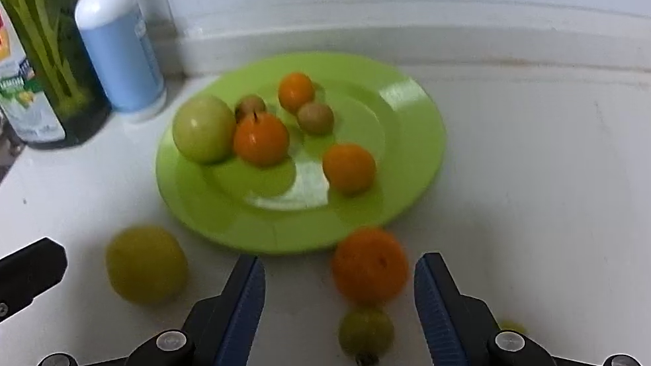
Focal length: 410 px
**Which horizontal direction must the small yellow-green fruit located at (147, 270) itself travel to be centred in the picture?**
right

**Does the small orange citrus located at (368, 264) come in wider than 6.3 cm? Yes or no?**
no

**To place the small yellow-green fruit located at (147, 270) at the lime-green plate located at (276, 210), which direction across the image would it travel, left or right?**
right

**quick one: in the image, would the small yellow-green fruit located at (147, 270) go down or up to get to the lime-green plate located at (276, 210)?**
up

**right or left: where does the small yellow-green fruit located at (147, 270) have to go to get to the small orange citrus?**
right

